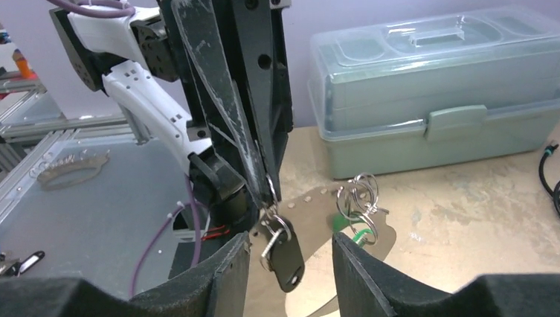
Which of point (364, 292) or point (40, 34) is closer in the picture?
point (364, 292)

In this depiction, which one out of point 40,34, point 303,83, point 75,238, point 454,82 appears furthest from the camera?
point 40,34

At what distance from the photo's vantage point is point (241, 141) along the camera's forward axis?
17.7cm

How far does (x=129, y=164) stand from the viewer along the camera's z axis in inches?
28.37

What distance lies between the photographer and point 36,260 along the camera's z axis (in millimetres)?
541

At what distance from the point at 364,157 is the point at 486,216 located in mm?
213

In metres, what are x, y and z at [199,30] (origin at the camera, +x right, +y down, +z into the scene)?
(-0.044, -0.070, 0.182)

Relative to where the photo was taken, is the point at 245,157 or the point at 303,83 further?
the point at 303,83

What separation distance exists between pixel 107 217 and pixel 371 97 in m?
0.510

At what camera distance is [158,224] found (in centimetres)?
57.0

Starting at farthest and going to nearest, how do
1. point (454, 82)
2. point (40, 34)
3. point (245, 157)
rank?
point (40, 34)
point (454, 82)
point (245, 157)

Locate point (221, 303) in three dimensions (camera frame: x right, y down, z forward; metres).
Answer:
(-0.015, 0.038, 0.084)

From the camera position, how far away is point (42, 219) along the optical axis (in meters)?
0.625

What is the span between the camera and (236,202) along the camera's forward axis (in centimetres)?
50.9

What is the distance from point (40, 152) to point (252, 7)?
2.752 ft

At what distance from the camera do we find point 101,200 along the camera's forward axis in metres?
0.640

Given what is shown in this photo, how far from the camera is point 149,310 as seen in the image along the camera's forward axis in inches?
1.78

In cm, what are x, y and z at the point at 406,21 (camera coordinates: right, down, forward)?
(23.3, -25.2, 58.9)

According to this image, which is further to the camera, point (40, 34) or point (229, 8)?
point (40, 34)

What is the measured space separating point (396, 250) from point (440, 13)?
45.7cm

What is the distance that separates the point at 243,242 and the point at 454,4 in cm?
67.0

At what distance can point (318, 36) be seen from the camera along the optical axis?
1.928 feet

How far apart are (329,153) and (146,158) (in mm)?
416
